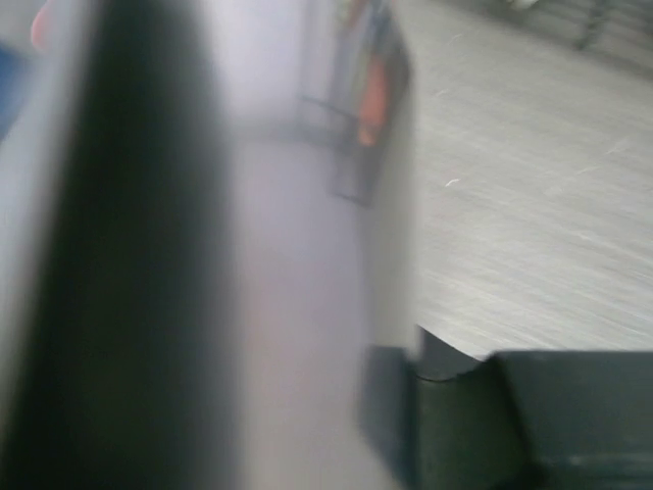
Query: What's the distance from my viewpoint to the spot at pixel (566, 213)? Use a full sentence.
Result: The spot at pixel (566, 213) sits 365 millimetres from the camera.
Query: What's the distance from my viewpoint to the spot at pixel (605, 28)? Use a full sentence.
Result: The spot at pixel (605, 28) appears at a camera distance of 392 millimetres.
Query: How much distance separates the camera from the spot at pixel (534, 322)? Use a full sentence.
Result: The camera's distance to the spot at pixel (534, 322) comes out to 350 millimetres.
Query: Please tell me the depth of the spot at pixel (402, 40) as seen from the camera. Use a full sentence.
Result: The scene depth at the spot at pixel (402, 40) is 402 millimetres.
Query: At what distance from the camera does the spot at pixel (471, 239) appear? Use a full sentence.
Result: Looking through the camera, the spot at pixel (471, 239) is about 365 millimetres away.
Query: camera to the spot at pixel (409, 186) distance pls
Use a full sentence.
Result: The spot at pixel (409, 186) lies at roughly 377 millimetres from the camera.
